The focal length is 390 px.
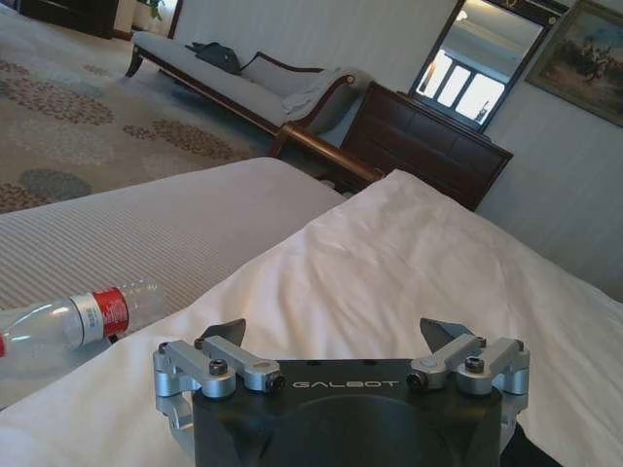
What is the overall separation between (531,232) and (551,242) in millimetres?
178

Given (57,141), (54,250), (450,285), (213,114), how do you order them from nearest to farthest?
(54,250) < (450,285) < (57,141) < (213,114)

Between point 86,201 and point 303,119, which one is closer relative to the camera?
point 86,201

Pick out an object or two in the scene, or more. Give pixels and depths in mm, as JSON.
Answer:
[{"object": "bottle", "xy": [79, 322], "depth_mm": 458}]

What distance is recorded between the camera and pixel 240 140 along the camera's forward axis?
307.9 centimetres

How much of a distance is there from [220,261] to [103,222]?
0.762 ft

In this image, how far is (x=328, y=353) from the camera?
43.0cm

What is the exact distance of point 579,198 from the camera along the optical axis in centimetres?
305.7

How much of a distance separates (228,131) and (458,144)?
1.80 metres

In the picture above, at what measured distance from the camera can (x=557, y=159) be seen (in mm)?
3029

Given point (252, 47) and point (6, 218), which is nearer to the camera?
point (6, 218)

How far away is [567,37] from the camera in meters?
2.79

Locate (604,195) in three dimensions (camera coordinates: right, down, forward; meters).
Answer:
(2.283, -0.347, 2.994)

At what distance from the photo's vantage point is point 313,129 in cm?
298.9

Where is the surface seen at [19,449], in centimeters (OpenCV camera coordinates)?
(-16.8, 12.0, 21.9)

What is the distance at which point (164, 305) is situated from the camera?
0.55 metres

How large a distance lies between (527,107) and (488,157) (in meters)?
0.64

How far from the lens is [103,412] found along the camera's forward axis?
25.5 centimetres
